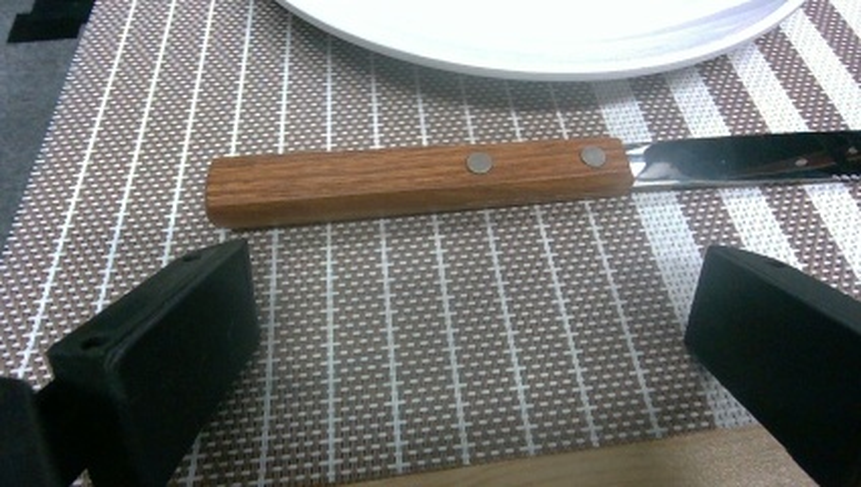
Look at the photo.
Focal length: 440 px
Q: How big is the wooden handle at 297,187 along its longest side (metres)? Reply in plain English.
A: Roughly 0.097 m at its longest.
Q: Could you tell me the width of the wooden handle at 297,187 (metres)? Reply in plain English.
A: 0.015 m
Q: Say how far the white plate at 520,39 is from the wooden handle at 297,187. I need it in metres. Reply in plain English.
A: About 0.081 m.
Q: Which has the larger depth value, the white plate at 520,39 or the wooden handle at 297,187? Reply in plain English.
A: The white plate is farther.
